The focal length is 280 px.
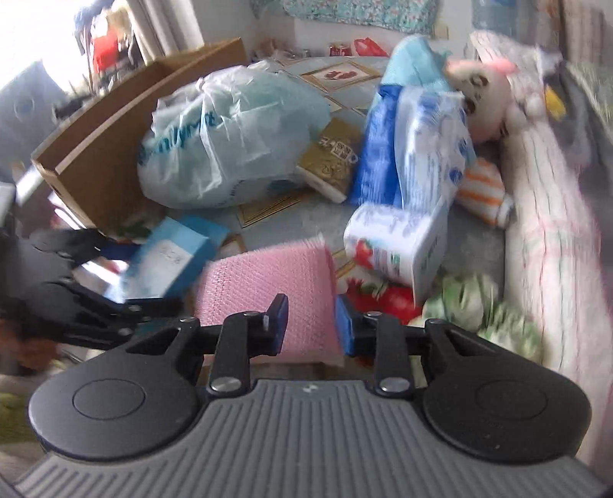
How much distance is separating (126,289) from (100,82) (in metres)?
2.224

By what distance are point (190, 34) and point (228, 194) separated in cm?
164.1

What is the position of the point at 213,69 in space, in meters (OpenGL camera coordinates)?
(-0.155, 0.264, -0.390)

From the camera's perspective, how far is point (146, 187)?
0.984 feet

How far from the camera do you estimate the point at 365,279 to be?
231 mm

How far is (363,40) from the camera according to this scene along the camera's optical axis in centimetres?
142.7

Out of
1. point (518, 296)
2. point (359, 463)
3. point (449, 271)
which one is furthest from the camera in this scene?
point (449, 271)

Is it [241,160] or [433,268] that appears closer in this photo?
[433,268]

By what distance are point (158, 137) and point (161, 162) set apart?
3.3 centimetres

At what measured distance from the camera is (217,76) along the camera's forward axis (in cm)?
29.2

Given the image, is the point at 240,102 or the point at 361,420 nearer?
the point at 361,420

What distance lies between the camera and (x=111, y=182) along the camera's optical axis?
31.4 centimetres

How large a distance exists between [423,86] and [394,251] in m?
0.167

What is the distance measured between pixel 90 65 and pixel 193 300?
8.189 feet

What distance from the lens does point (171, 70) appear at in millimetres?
543

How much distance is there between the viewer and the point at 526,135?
224mm

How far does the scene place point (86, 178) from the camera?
10.91 inches

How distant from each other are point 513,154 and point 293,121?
0.229 meters

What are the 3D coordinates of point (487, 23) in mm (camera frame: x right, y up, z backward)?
(920, 1098, -982)

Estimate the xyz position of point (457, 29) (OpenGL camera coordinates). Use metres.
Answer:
(0.872, 1.219, -1.227)

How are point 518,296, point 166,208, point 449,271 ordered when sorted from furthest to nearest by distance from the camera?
point 166,208
point 449,271
point 518,296

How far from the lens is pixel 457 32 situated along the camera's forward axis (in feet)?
4.082

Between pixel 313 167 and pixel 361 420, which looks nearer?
pixel 361 420
